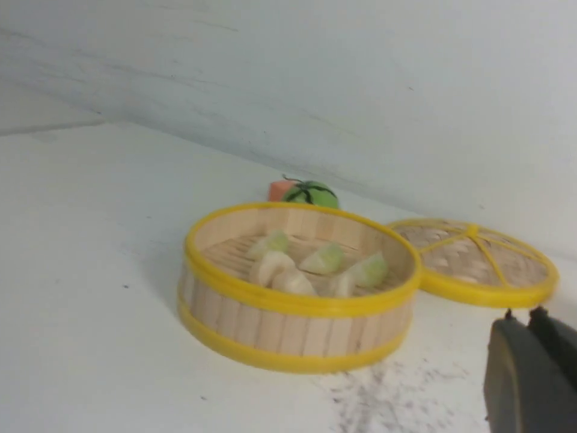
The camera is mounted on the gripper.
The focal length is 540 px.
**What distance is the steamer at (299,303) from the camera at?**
about 38.4 centimetres

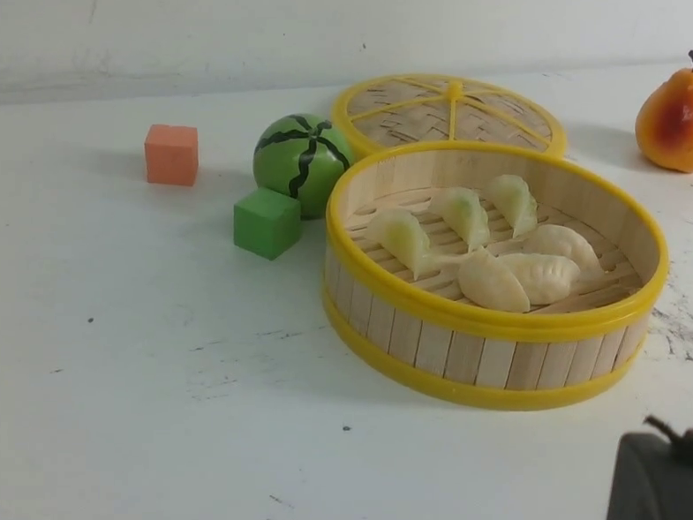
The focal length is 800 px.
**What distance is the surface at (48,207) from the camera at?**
about 59.9 centimetres

